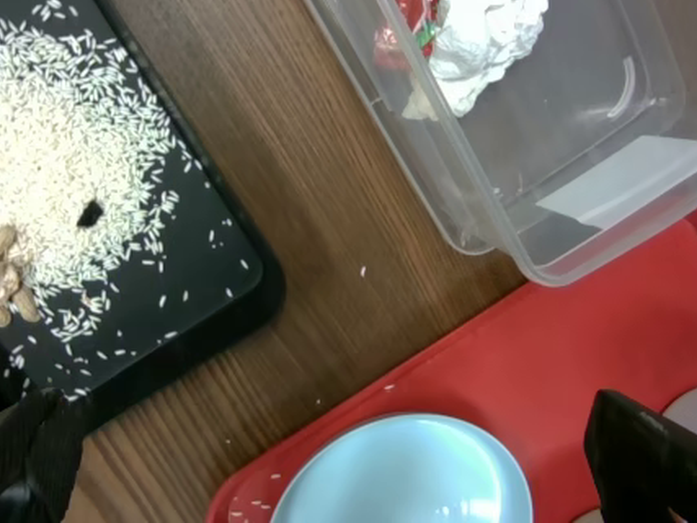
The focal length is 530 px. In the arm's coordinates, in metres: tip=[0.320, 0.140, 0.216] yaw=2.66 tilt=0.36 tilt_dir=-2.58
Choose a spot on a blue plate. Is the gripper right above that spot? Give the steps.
Blue plate: at (418, 468)
Where the gripper would land: (259, 233)
Error right in the picture ≈ 0.107 m
Error up in the picture ≈ -0.165 m
Picture right, in the arm's axes = (cos(yaw), sin(yaw)) = (cos(2.66), sin(2.66)) = (-0.886, 0.463)
Picture up, in the arm's axes = (-sin(yaw), cos(yaw)) = (-0.463, -0.886)
Move = error right × picture right + error up × picture up = 0.107 × (-0.886, 0.463) + (-0.165) × (-0.463, -0.886) = (-0.018, 0.196) m
Goal = tip + move = (0.320, 0.140) + (-0.018, 0.196) = (0.302, 0.336) m
Length of the move = √((-0.018)² + 0.196²) = 0.197 m
Lined up (within 0.02 m)? 0.197 ≥ 0.02, so no
